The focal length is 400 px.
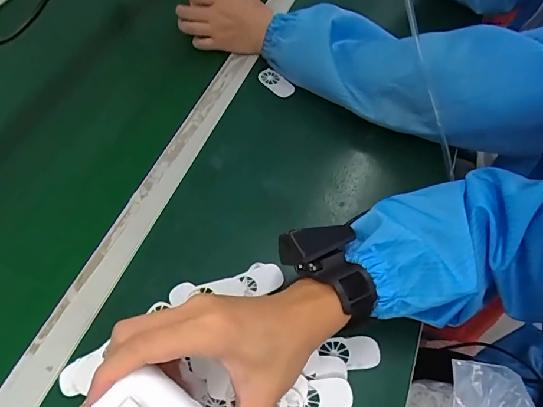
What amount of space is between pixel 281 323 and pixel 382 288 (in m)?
0.091

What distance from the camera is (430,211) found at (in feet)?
1.223

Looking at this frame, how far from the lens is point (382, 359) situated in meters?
0.369

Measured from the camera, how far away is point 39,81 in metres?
0.829

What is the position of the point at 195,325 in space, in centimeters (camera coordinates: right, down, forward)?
(-4.9, 7.8, 25.4)

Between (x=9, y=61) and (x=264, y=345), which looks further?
(x=9, y=61)

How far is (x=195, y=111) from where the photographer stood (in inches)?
20.98

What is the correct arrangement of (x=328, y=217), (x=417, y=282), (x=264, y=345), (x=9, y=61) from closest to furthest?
(x=264, y=345) → (x=417, y=282) → (x=328, y=217) → (x=9, y=61)

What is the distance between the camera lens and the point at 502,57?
39.0 cm

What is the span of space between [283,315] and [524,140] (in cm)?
35.4

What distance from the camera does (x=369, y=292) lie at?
0.322 m

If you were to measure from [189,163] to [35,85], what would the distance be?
556mm

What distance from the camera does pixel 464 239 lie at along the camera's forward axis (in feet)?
1.131

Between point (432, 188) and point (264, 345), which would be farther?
point (432, 188)

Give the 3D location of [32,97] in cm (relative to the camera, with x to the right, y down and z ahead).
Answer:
(-49.6, -22.1, 82.8)

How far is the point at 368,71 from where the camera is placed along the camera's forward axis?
0.481 m

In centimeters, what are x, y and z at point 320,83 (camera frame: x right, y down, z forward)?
(6.3, -15.3, 50.9)

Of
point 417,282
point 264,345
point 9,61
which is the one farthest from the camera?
point 9,61

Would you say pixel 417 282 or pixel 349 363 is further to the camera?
pixel 349 363

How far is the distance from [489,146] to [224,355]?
1.320 feet

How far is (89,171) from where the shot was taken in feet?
2.828

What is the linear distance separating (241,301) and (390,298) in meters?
0.125

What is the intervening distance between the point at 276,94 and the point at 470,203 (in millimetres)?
302
